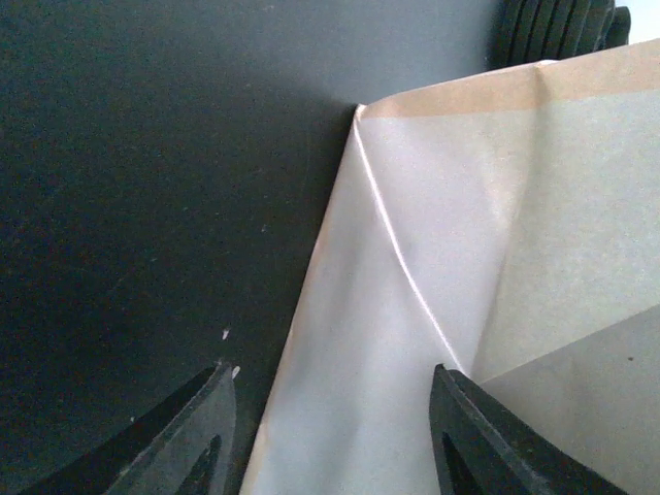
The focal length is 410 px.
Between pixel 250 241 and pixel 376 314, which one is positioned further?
pixel 376 314

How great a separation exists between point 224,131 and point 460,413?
0.257 feet

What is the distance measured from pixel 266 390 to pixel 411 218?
0.278 feet

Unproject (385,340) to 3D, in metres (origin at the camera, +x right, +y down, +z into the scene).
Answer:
(0.019, 0.033, 0.147)

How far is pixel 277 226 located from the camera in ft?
0.413

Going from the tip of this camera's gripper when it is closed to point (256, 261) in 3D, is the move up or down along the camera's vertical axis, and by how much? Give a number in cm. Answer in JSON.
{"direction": "up", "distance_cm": 3.0}

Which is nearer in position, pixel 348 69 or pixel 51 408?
pixel 51 408

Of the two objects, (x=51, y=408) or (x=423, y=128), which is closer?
(x=51, y=408)

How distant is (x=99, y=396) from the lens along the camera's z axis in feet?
0.283

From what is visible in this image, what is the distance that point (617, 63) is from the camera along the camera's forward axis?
0.326 feet

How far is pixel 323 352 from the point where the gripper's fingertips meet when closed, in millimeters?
59

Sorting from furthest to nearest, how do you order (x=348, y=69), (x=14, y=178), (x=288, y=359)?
(x=288, y=359), (x=348, y=69), (x=14, y=178)

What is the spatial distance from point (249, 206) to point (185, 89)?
1.45 inches

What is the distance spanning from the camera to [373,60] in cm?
14.5

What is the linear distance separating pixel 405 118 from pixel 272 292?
0.251 feet

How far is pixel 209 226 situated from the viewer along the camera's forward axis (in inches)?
3.93

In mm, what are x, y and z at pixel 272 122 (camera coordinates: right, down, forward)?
(-16, -34, 108)

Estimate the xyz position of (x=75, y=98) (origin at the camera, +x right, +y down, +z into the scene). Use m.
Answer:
(-0.041, -0.024, 0.064)

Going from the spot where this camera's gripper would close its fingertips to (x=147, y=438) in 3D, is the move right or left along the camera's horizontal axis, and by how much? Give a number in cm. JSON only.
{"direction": "left", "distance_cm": 2.8}

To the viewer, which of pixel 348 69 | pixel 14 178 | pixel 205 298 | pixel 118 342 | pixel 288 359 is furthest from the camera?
pixel 288 359

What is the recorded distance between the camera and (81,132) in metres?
0.066

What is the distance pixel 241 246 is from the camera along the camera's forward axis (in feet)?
0.372

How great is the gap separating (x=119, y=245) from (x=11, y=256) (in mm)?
18

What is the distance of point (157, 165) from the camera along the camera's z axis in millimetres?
81

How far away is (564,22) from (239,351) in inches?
12.76

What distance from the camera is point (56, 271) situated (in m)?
0.070

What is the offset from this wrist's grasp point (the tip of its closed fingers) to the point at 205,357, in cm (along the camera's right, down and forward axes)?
(-3.6, -0.3, 1.9)
